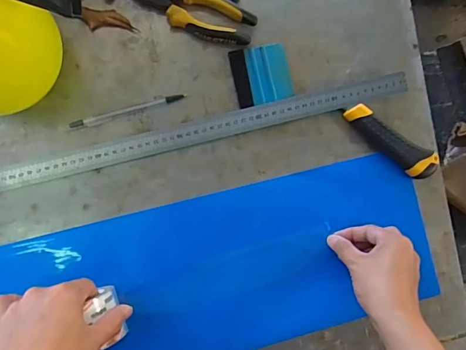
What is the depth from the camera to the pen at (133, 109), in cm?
52.8
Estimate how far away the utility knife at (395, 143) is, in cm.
56.1
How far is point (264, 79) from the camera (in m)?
0.545
